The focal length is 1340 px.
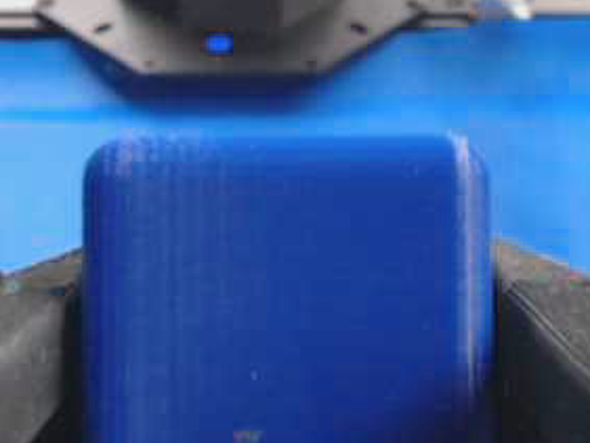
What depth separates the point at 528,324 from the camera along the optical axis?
0.132 m

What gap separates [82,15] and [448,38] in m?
0.184

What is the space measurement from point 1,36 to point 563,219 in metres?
0.297

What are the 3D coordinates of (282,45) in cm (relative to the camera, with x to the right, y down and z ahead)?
(-0.6, -8.6, 65.5)

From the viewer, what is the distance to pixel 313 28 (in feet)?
2.183

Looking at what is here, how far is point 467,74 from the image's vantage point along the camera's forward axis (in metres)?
0.669

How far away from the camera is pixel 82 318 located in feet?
0.463

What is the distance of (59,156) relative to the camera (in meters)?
0.623

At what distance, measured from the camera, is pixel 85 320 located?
0.137 m

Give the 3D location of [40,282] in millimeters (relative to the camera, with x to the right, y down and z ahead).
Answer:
(-27, 6, 140)

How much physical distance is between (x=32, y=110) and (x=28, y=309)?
52.9cm

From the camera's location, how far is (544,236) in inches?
23.40

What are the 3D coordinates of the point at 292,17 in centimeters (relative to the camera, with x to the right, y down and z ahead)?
(-0.1, -10.1, 66.6)

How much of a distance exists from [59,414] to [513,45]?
558 millimetres

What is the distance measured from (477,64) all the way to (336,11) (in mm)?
76

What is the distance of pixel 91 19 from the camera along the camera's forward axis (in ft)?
2.181

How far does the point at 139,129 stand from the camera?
2.089 ft

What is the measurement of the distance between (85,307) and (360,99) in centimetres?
52.5
